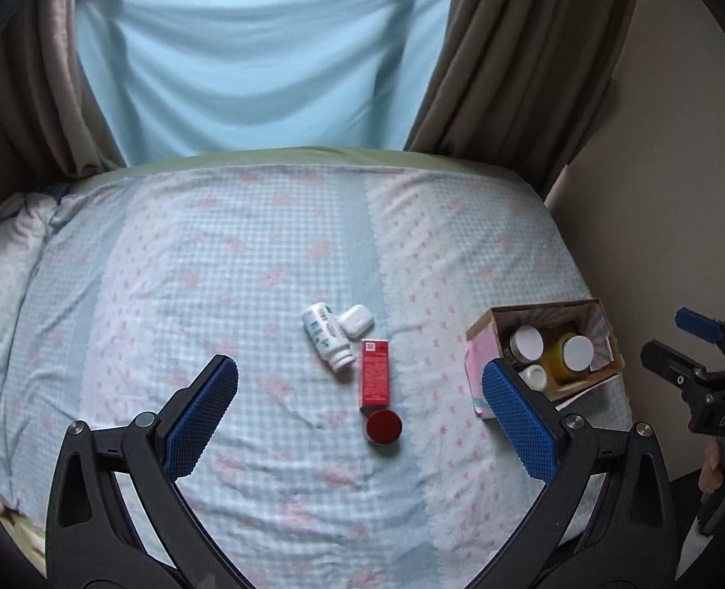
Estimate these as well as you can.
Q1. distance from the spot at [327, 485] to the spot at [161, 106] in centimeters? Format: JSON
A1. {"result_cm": 114.5}

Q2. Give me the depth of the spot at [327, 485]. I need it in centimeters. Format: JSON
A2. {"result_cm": 36.0}

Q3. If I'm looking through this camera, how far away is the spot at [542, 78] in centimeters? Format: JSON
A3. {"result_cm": 57.3}

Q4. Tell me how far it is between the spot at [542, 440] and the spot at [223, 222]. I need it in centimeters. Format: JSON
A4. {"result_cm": 63.6}

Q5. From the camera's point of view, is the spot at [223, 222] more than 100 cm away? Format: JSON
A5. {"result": false}

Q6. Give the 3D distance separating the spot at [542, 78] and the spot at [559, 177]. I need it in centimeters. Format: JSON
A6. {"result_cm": 38.8}

